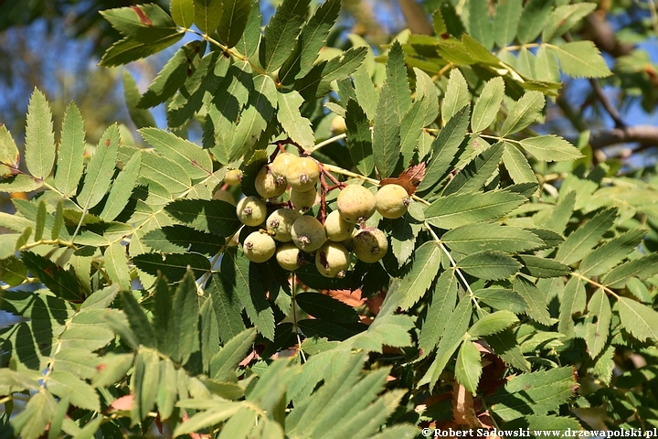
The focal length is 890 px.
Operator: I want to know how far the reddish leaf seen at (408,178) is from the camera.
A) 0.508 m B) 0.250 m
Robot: A) 0.508 m
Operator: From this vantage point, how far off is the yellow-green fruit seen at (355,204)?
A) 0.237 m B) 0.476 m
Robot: B) 0.476 m
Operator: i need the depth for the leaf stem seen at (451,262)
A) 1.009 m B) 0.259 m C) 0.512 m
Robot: C) 0.512 m
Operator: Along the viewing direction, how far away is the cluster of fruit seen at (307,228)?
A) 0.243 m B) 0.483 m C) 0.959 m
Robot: B) 0.483 m
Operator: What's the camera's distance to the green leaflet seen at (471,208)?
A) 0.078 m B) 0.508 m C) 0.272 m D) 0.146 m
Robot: B) 0.508 m
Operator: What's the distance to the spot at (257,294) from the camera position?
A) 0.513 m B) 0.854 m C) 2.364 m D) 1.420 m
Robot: A) 0.513 m
